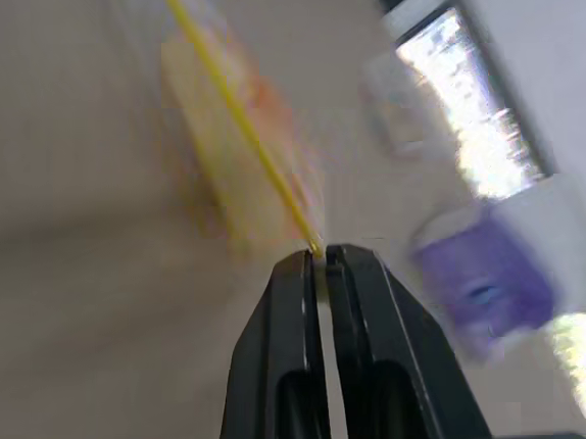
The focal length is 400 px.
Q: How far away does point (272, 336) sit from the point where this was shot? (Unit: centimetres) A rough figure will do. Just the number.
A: 7
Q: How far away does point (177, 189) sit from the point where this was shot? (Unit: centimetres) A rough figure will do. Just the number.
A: 18
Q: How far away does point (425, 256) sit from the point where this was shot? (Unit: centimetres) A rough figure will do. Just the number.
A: 33
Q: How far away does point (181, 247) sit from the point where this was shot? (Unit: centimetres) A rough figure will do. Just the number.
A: 17
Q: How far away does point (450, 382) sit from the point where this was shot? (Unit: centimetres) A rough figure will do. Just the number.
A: 6
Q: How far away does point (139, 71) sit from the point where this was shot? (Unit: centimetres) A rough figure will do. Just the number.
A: 20
